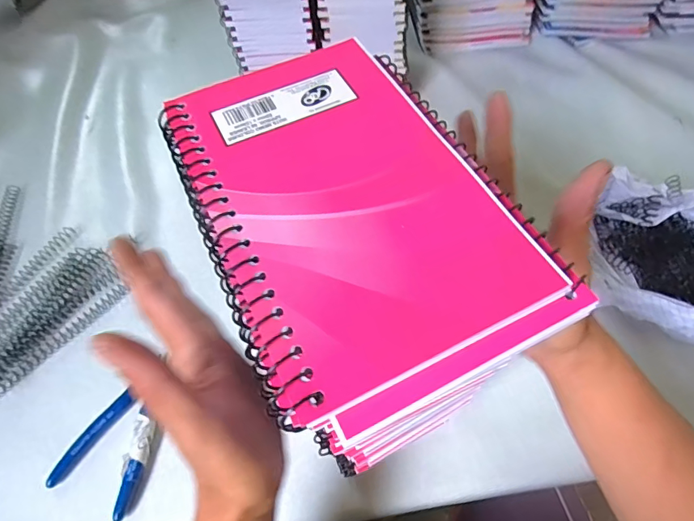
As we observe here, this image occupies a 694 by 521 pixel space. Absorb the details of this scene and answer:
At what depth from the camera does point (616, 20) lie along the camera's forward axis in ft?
2.025

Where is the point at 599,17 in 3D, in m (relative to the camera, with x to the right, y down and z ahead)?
(0.360, -0.346, 0.613)

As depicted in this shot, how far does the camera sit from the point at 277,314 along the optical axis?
0.118 meters

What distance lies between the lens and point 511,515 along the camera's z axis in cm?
45.6

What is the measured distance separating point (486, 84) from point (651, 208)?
27.5 cm

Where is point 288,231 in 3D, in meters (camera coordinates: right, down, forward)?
(-0.017, -0.009, 0.132)

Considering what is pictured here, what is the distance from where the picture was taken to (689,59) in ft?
2.037

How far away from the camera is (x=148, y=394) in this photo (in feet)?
0.579

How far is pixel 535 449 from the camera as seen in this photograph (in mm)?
351

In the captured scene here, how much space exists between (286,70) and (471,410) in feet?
1.026

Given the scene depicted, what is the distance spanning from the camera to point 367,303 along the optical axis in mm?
118

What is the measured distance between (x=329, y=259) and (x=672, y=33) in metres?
0.784

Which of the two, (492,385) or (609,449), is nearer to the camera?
(609,449)

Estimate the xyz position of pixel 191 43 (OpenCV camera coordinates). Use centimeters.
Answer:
(-23.6, -32.9, 67.6)

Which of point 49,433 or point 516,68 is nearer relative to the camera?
point 49,433

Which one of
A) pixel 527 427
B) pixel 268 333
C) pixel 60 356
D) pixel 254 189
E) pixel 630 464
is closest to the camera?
pixel 268 333

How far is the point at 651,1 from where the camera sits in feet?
1.975

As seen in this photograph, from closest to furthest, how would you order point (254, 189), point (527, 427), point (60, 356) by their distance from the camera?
1. point (254, 189)
2. point (527, 427)
3. point (60, 356)

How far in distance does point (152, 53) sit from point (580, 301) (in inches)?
28.28

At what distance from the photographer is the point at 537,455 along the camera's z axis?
0.348m

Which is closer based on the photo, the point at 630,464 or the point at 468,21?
the point at 630,464

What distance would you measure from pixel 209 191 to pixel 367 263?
5.7 cm

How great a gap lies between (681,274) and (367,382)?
1.467ft
